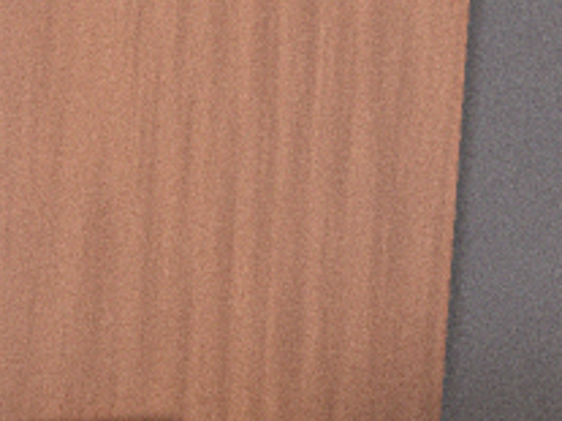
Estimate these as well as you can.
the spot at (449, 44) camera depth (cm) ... 11.1
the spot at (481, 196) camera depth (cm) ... 11.6
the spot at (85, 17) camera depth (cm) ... 10.4
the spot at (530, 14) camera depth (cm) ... 11.5
